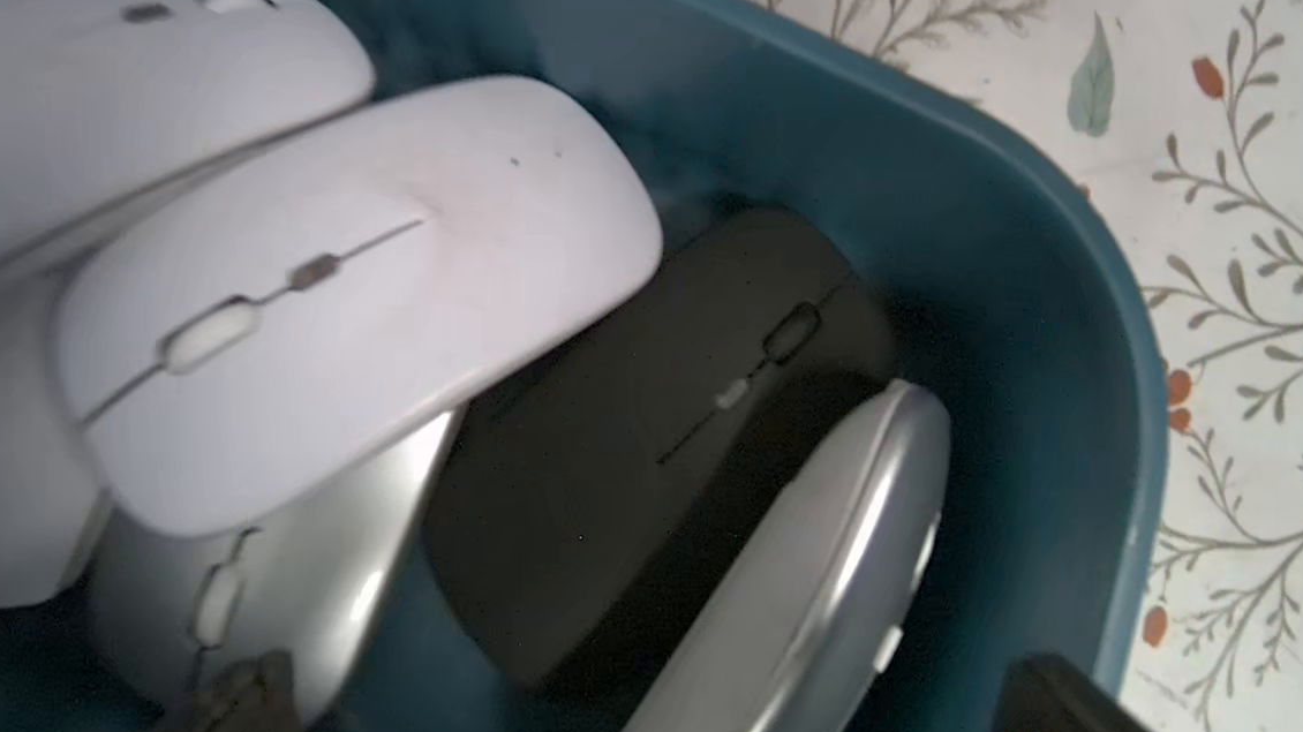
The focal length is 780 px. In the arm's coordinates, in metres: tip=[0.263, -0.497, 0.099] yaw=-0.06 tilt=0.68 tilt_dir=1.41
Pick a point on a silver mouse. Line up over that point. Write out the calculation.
Silver mouse: pixel (776, 647)
Where the gripper would land: (611, 592)
Offset right in the picture ≈ 0.024 m
Offset up in the picture ≈ -0.003 m
Picture right, in the arm's axes = (cos(yaw), sin(yaw)) = (cos(-0.06), sin(-0.06)) = (0.998, -0.060)
Picture up, in the arm's axes = (-sin(yaw), cos(yaw)) = (0.060, 0.998)
Move = offset right × picture right + offset up × picture up = 0.024 × (0.998, -0.060) + (-0.003) × (0.060, 0.998) = (0.024, -0.004) m
Target = tip + move = (0.263, -0.497) + (0.024, -0.004) = (0.287, -0.501) m
Length of the move = √(0.024² + (-0.004)²) = 0.024 m
Already lined up (within 0.02 m)? 0.024 ≥ 0.02, so no
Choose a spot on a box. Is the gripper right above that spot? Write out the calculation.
Box: pixel (1024, 238)
Where the gripper would land: (611, 592)
Offset right in the picture ≈ 0.068 m
Offset up in the picture ≈ 0.059 m
Picture right, in the arm's axes = (cos(yaw), sin(yaw)) = (cos(-0.06), sin(-0.06)) = (0.998, -0.060)
Picture up, in the arm's axes = (-sin(yaw), cos(yaw)) = (0.060, 0.998)
Move = offset right × picture right + offset up × picture up = 0.068 × (0.998, -0.060) + 0.059 × (0.060, 0.998) = (0.071, 0.055) m
Target = tip + move = (0.263, -0.497) + (0.071, 0.055) = (0.334, -0.442) m
Length of the move = √(0.071² + 0.055²) = 0.090 m
Lined up (within 0.02 m)? 0.090 ≥ 0.02, so no
